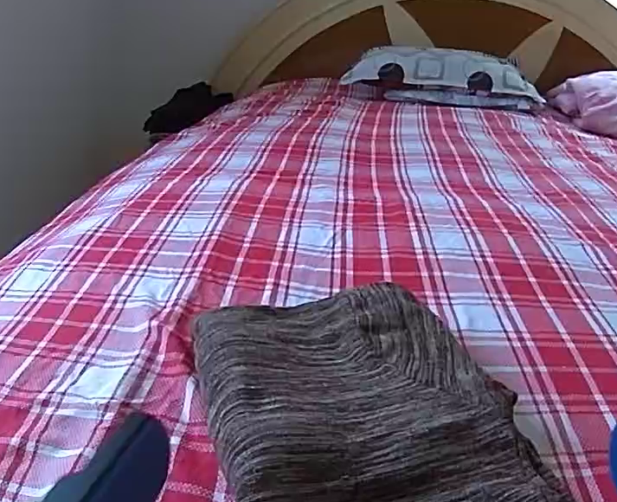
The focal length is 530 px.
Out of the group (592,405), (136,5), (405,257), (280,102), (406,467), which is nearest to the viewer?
(406,467)

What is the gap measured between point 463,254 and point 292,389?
13.89 inches

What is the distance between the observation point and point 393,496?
0.966 ft

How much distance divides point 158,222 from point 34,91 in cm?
124.0

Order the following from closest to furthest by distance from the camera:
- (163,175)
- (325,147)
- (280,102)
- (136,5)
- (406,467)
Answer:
(406,467) → (163,175) → (325,147) → (280,102) → (136,5)

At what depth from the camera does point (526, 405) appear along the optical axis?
38.1 cm

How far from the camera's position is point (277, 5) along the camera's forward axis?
6.078 feet

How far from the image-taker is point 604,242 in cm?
66.9

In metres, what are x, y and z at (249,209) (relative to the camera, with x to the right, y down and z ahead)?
(-0.085, -0.060, 0.757)

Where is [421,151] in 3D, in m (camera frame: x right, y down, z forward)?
(0.231, -0.208, 1.066)

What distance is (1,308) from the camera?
0.509 metres

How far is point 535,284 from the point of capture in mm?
562

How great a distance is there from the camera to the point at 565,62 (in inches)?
67.46

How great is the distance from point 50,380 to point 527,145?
1.090 meters

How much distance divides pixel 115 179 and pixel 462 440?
81.2cm

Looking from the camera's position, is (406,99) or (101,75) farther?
(101,75)

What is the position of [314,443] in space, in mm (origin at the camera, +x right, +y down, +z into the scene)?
(2, 115, 305)

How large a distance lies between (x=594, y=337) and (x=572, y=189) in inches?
19.56

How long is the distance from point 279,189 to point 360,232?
0.203 meters

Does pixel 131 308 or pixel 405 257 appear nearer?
pixel 131 308

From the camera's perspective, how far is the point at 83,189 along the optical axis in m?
1.988

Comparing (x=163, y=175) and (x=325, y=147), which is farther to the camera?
(x=325, y=147)

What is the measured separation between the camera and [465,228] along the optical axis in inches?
27.61
